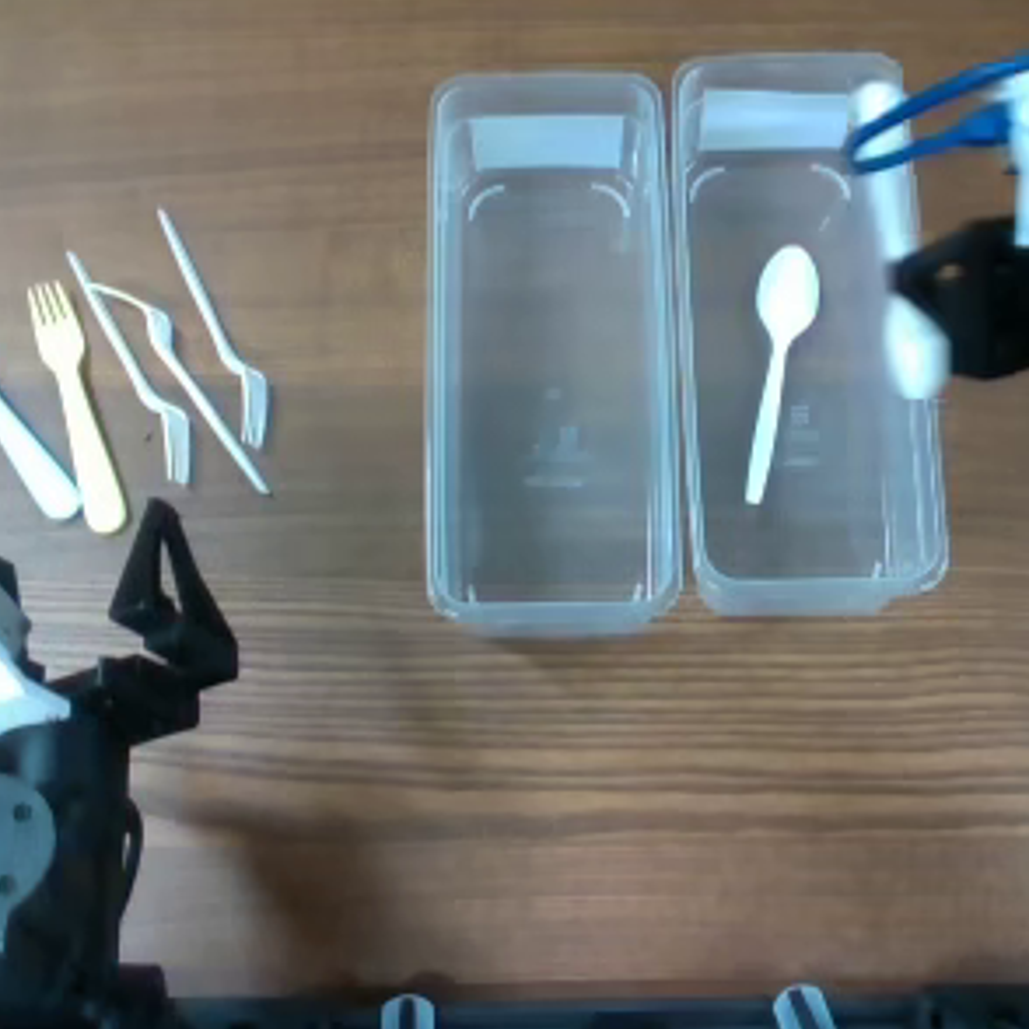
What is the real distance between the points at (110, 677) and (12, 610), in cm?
12.9
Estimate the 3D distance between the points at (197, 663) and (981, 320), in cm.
37.7
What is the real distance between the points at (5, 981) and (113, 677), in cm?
13.0
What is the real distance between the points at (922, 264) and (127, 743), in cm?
43.4
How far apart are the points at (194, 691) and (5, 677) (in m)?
0.081
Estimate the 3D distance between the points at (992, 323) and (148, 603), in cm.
38.3
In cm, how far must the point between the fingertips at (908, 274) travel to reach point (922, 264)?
2.3
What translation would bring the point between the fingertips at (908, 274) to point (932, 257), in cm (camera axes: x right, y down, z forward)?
0.5, -0.5, -3.2
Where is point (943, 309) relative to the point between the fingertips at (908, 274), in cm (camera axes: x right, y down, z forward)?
1.0, 2.1, -3.4
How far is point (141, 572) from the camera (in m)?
0.694
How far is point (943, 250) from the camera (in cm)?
75.8
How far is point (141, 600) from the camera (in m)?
0.676
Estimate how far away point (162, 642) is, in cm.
69.0
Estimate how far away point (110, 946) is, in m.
0.651
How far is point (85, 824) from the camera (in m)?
0.663
